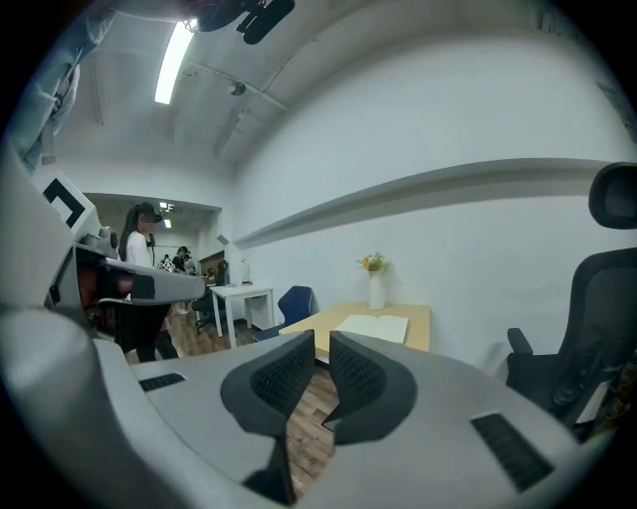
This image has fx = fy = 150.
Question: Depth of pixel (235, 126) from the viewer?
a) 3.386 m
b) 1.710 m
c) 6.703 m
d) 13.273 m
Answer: b

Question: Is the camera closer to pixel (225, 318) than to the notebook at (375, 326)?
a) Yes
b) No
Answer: b

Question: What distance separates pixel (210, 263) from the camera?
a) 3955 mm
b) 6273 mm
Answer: a

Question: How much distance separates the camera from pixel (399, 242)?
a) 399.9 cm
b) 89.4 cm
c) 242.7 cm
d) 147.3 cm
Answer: b

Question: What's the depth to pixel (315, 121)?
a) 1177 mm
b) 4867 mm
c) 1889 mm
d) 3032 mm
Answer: a

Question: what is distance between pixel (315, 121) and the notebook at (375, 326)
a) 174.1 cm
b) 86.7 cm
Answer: a

